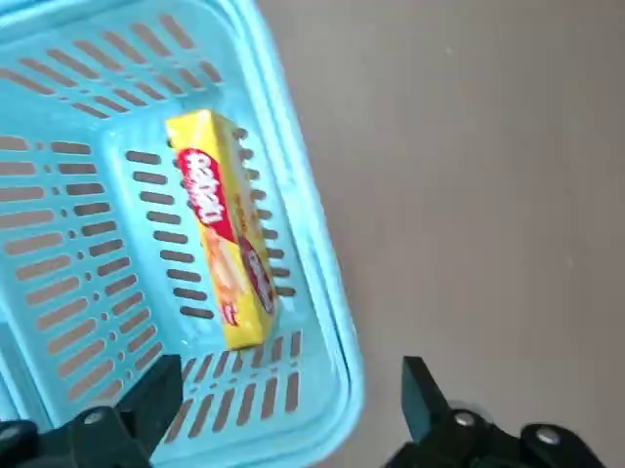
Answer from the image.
Which direction, right or left, gets the basket near (104, 290) over to the yellow box near (205, 141)? Answer: Right
Would 6.4 centimeters of travel straight ahead put the fingertips further forward than the yellow box near (205, 141)? (yes/no) Answer: No
Quick one: down or up in the image to get the gripper lined up with the yellow box near (205, 141)? Answer: Up
